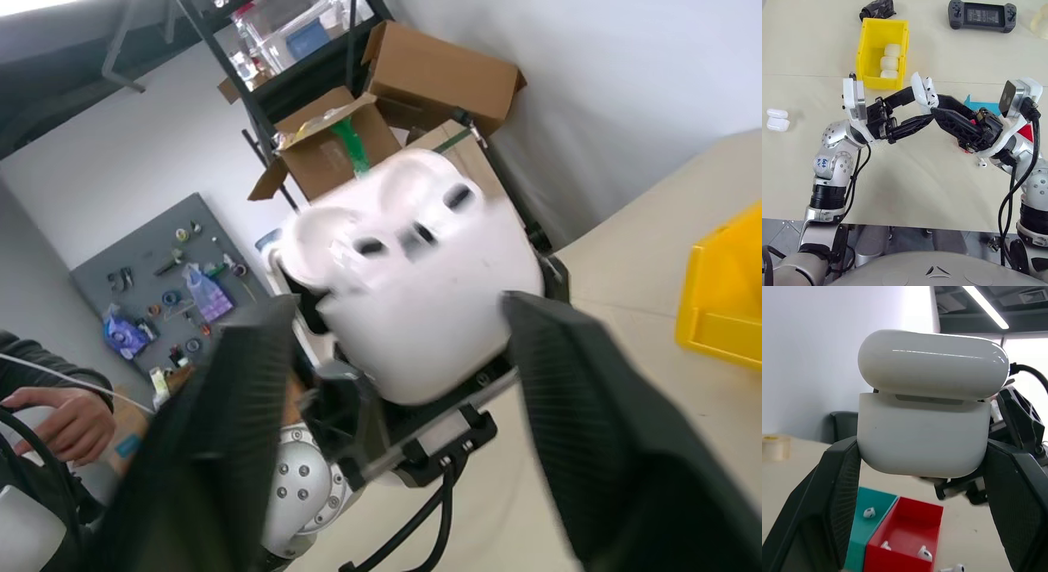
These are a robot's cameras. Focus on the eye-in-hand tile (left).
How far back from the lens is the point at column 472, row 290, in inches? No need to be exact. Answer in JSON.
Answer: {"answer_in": 4}
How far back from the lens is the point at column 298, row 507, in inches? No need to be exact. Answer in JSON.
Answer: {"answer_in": 10}
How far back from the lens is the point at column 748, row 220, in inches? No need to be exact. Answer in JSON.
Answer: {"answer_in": 13}
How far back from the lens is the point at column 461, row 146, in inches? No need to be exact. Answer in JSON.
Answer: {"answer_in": 39}
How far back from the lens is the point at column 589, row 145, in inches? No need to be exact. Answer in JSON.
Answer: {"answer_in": 39}
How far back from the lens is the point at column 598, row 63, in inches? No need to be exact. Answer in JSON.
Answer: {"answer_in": 34}
